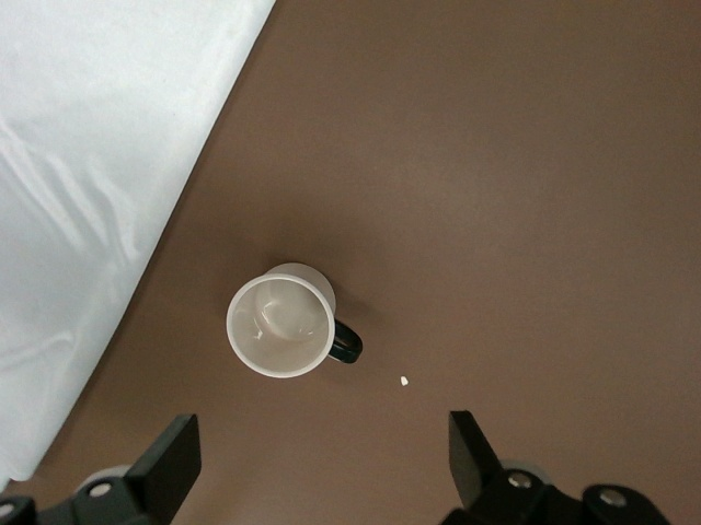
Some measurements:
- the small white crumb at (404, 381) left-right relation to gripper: Right.
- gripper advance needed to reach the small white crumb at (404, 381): 29 cm.
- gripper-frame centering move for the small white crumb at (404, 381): Right: 7 cm and down: 10 cm.
